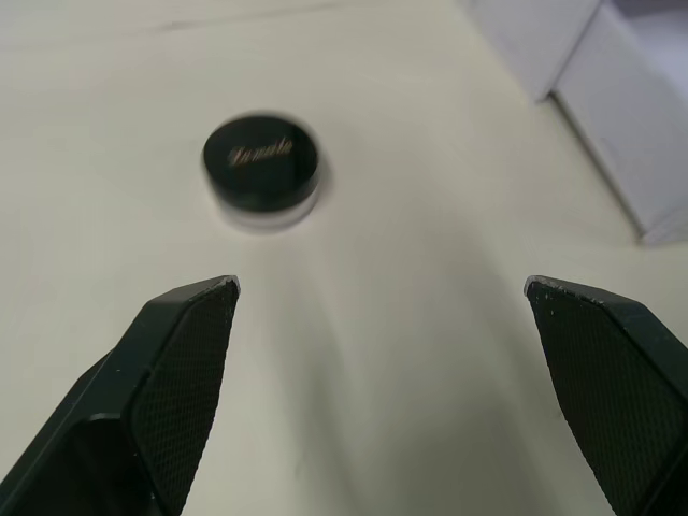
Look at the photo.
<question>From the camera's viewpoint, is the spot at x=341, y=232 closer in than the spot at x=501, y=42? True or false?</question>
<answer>true</answer>
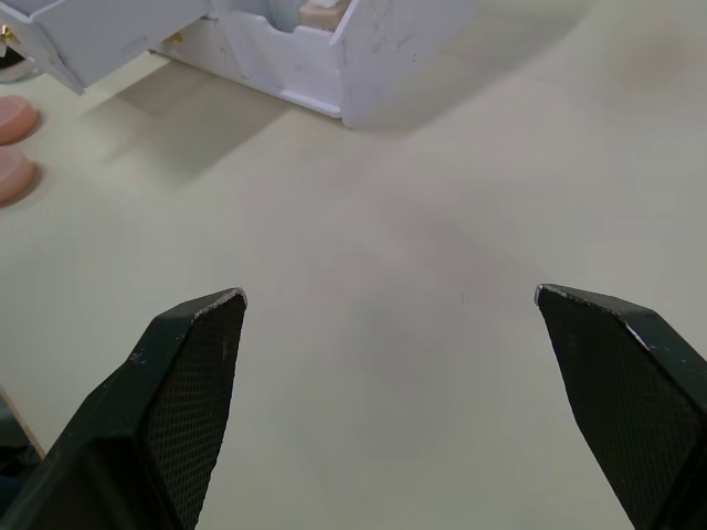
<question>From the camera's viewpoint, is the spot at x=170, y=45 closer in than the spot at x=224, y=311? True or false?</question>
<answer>false</answer>
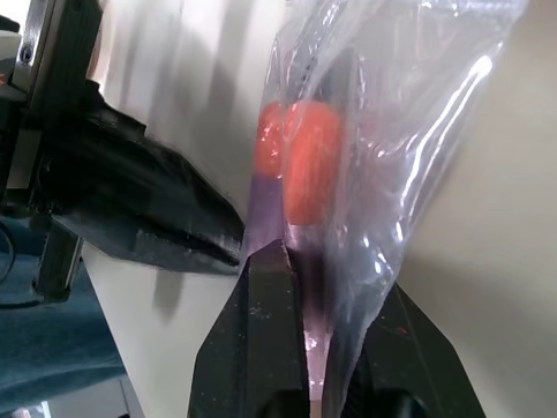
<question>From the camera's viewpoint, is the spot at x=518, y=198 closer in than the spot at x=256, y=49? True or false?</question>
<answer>true</answer>
